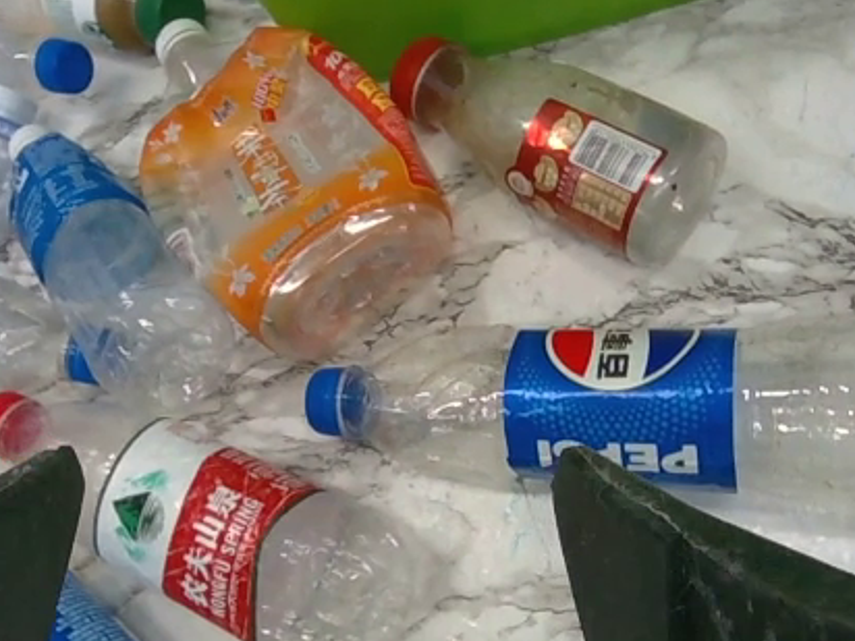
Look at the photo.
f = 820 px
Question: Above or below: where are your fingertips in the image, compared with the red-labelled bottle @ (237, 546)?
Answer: Above.

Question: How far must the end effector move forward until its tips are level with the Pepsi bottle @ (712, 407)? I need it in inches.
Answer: 2.9 inches.

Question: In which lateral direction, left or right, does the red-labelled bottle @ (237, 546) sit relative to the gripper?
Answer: Left.

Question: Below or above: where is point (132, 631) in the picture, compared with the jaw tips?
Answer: Below.

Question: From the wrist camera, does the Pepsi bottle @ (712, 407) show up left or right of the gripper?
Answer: Right.

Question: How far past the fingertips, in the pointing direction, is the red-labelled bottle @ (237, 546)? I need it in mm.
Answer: 66 millimeters.

